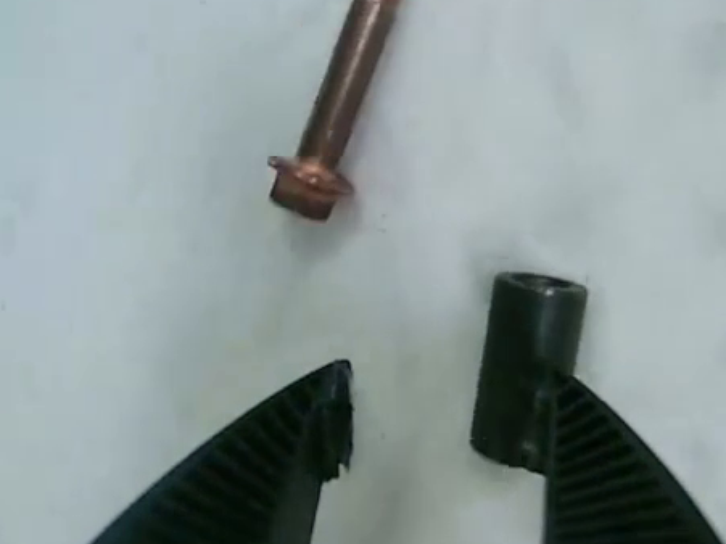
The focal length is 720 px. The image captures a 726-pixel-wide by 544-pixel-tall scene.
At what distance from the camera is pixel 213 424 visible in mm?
184

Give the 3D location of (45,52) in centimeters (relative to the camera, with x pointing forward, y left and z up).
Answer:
(20.3, 8.6, 5.9)

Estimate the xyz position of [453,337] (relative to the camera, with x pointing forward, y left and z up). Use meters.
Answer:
(0.150, -0.019, -0.014)

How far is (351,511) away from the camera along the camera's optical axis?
0.544ft

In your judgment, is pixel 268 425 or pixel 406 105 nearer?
pixel 268 425

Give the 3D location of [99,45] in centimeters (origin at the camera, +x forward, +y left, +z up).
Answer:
(19.3, 6.8, 5.8)

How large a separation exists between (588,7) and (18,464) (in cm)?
20.2

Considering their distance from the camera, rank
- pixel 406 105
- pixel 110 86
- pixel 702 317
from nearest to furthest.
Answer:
1. pixel 702 317
2. pixel 406 105
3. pixel 110 86

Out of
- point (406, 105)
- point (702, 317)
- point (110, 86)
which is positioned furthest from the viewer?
point (110, 86)

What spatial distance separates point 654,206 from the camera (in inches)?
5.07

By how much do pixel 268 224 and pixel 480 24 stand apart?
65mm

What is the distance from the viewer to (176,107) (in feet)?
0.597

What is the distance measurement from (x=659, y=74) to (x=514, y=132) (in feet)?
0.091

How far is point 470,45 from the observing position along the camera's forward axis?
0.144 metres

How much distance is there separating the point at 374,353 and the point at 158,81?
0.087m

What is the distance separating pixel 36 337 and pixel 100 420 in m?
0.033

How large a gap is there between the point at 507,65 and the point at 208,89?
0.244ft

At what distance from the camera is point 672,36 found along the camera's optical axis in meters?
0.126

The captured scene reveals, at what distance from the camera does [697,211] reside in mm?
125

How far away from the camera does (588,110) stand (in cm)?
13.3

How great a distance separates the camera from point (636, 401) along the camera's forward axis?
133 millimetres

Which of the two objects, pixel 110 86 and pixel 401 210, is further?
pixel 110 86

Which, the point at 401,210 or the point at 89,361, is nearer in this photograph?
the point at 401,210
